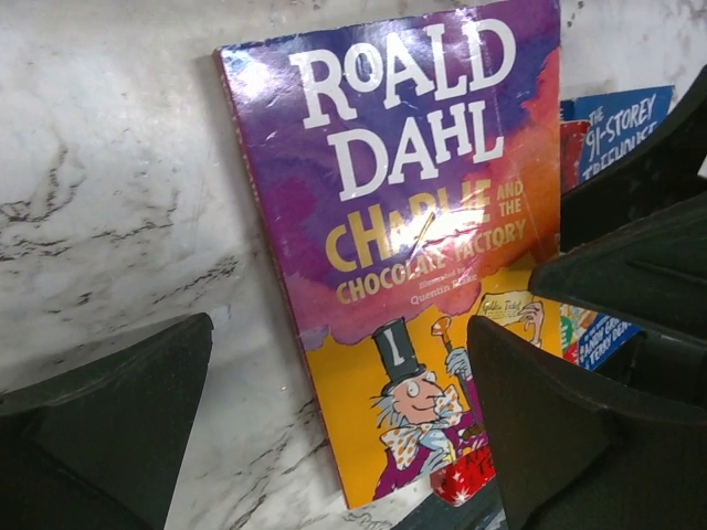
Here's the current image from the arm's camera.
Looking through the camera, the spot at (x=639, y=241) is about 16.1 centimetres away.
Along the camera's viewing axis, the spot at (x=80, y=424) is 7.9 centimetres out.
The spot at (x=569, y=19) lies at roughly 28.1 centimetres from the camera.
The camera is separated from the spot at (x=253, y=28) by 14.9 centimetres.
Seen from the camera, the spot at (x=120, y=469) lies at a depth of 9.3 centimetres.
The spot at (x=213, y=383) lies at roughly 15.9 centimetres from the camera.
